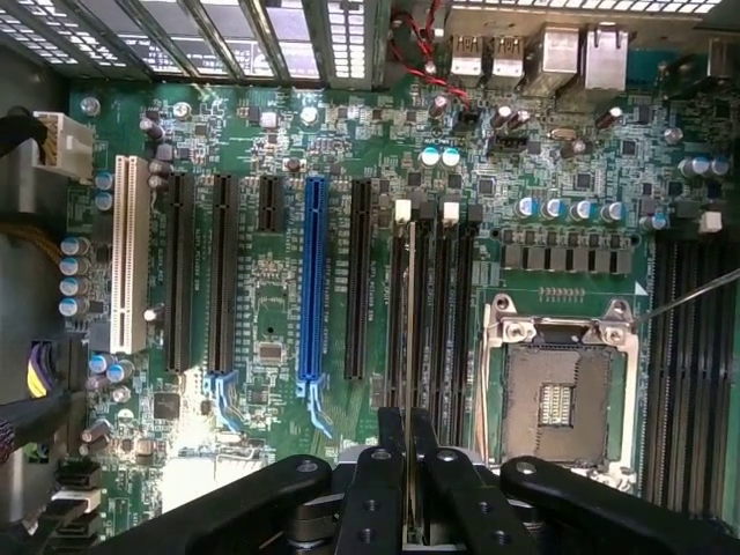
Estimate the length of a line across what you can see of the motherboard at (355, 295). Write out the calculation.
True span ≈ 27.1 cm
Edges: (62, 311), (652, 279)
Apparent span = √((652 − 62)² + (311 − 279)²) = 591 px
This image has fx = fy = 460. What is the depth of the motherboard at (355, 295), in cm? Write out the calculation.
Distance = focal length × true span / apparent span = 460 × 27.1 / 591 = 21.1 cm
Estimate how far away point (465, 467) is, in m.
0.103
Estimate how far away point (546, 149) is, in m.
0.211
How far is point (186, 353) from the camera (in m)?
0.208
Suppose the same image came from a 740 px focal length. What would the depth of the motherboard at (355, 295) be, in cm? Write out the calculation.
Distance = focal length × true span / apparent span = 740 × 27.1 / 591 = 33.9 cm
